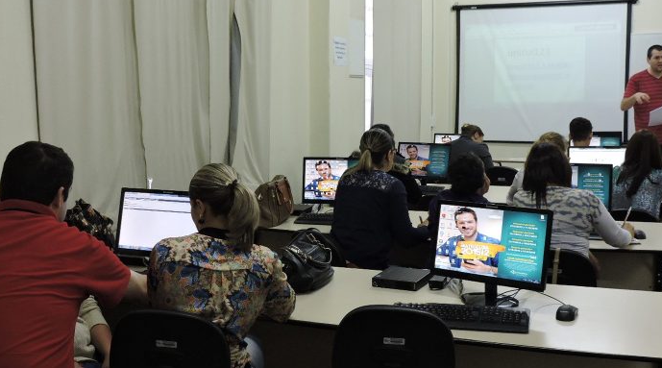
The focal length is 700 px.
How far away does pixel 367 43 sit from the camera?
23.8 ft

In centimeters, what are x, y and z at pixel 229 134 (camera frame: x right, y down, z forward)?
(-69, -34, 471)

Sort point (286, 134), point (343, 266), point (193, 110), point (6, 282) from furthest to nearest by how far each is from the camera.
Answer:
1. point (286, 134)
2. point (193, 110)
3. point (343, 266)
4. point (6, 282)

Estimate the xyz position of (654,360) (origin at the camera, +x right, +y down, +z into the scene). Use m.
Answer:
(0.99, 0.54, 2.16)

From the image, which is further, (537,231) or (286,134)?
(286,134)

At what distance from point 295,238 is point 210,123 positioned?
1507 mm

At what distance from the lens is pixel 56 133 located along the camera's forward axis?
311 centimetres

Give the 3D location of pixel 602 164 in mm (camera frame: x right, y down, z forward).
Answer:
(1665, -118, 4286)

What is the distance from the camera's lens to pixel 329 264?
2.96 m

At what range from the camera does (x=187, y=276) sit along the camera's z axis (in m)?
2.15

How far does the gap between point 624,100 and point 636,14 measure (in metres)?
1.78

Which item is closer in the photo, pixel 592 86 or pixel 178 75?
pixel 178 75

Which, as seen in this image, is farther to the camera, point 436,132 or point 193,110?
point 436,132

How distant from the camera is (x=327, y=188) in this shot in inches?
190

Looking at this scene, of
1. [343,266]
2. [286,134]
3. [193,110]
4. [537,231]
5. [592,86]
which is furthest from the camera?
[592,86]

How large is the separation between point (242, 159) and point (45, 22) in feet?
6.33

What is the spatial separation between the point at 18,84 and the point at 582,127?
13.9 feet

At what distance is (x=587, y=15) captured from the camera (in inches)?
339

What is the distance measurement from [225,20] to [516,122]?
218 inches

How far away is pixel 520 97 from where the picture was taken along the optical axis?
29.7 feet

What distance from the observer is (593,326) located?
2433 millimetres

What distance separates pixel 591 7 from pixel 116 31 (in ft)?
22.3

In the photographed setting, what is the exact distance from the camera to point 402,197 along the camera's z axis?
3.63 metres
